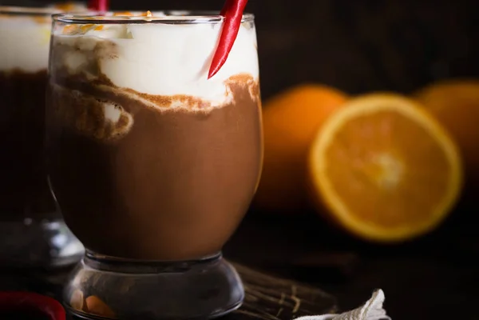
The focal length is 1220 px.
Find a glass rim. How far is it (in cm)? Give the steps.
Position in the image: (145, 20)
Edges: (53, 18), (254, 17)
Span in the image = sqrt((254 - 53)^2 + (18 - 17)^2) = 201 px
Real span ≈ 7.4 cm
Distance = focal length * real span / span in the image = 1220 * 7.4 / 201 = 44.9 cm
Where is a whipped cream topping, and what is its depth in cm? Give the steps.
Position in the image: (156, 56)
Edges: (53, 50), (258, 66)
Span in the image = sqrt((258 - 53)^2 + (66 - 50)^2) = 206 px
Real span ≈ 7.4 cm
Distance = focal length * real span / span in the image = 1220 * 7.4 / 206 = 43.8 cm
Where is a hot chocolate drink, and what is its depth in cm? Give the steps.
Position in the image: (152, 138)
Edges: (128, 26), (178, 259)
Span in the image = sqrt((178 - 128)^2 + (259 - 26)^2) = 238 px
Real span ≈ 8.8 cm
Distance = focal length * real span / span in the image = 1220 * 8.8 / 238 = 45.1 cm
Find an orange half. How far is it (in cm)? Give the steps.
Position in the image: (385, 169)
Edges: (319, 130), (450, 207)
Span in the image = sqrt((450 - 319)^2 + (207 - 130)^2) = 152 px
Real span ≈ 7.7 cm
Distance = focal length * real span / span in the image = 1220 * 7.7 / 152 = 61.8 cm
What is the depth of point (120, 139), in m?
0.448
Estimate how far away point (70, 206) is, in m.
0.468
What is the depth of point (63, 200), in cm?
47.1
